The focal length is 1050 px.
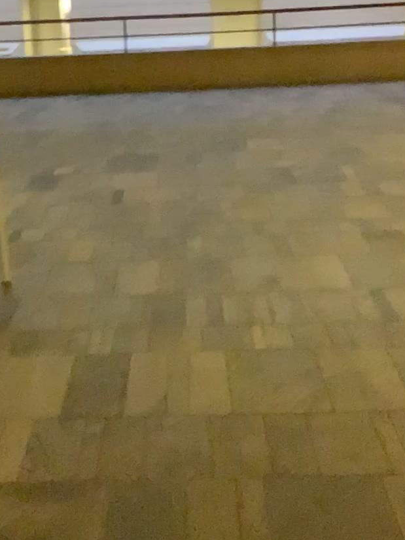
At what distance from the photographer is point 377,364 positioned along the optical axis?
408 centimetres

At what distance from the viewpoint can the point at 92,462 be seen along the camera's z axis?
11.0 feet

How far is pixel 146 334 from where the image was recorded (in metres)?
4.46

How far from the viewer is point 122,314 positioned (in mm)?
4691

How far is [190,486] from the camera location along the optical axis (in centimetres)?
319
